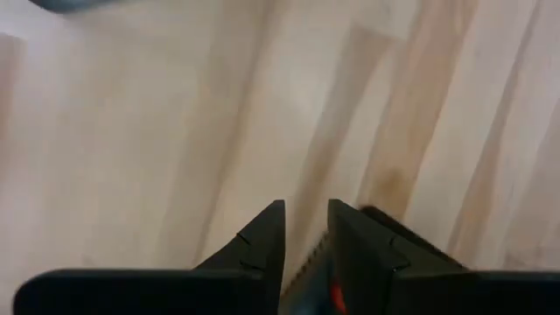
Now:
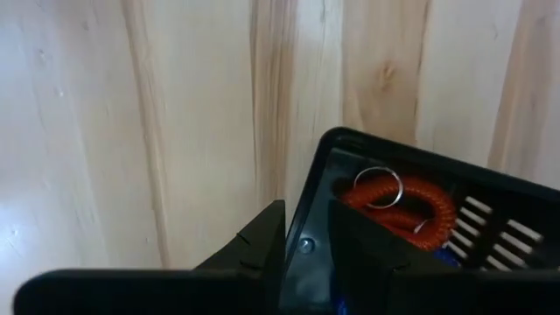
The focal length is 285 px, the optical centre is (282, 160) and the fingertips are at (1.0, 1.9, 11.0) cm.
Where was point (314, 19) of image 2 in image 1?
[358, 138]
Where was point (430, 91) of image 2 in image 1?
[418, 193]
